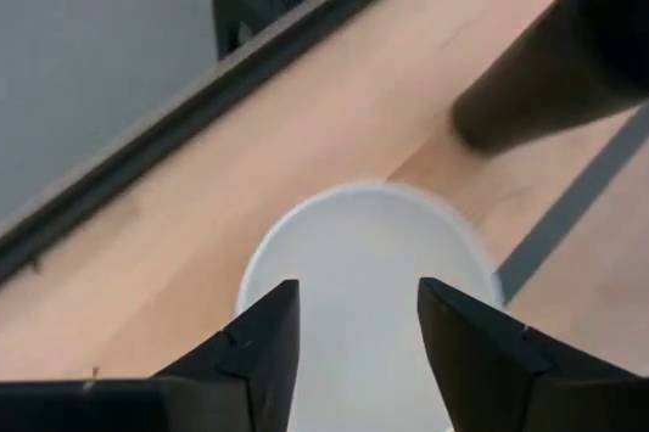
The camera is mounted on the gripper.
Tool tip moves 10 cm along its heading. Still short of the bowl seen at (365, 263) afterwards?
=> yep
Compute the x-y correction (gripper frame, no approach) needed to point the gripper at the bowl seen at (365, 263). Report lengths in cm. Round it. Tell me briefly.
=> Move the gripper 2 cm right and 7 cm down.
